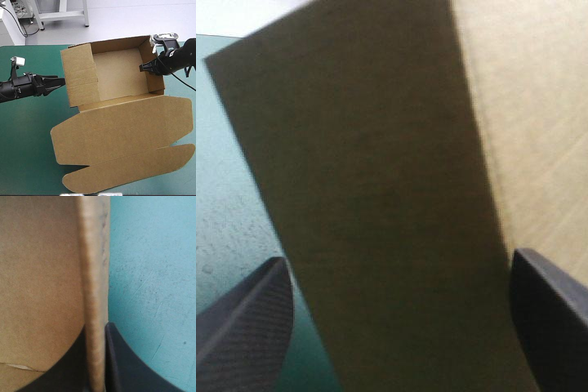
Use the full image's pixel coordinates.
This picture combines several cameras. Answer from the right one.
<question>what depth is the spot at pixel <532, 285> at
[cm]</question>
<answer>Seen from the camera, the spot at pixel <532, 285> lies at a depth of 10.2 cm.</answer>
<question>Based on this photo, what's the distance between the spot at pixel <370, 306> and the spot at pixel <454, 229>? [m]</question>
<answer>The direct distance between the spot at pixel <370, 306> and the spot at pixel <454, 229> works out to 0.050 m.</answer>
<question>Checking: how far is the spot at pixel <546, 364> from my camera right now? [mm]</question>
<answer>The range from the camera to the spot at pixel <546, 364> is 98 mm.</answer>
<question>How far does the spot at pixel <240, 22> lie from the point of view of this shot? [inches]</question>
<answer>The spot at pixel <240, 22> appears at a camera distance of 27.8 in.</answer>
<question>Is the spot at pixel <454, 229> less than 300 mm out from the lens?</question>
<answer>Yes</answer>
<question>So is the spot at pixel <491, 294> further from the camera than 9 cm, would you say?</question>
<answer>Yes</answer>
